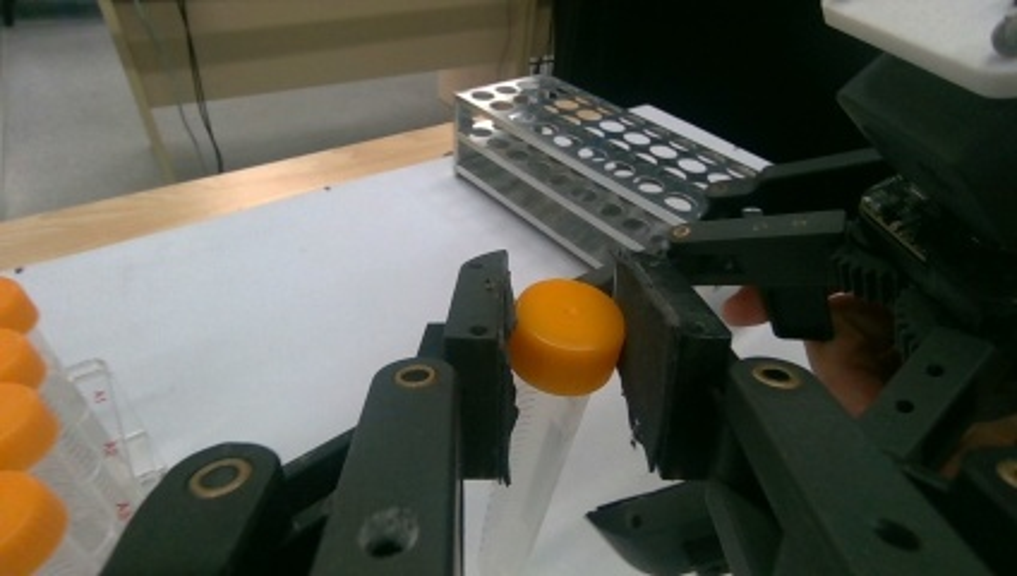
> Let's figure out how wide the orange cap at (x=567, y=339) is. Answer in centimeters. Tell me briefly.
Maybe 1.9 cm.
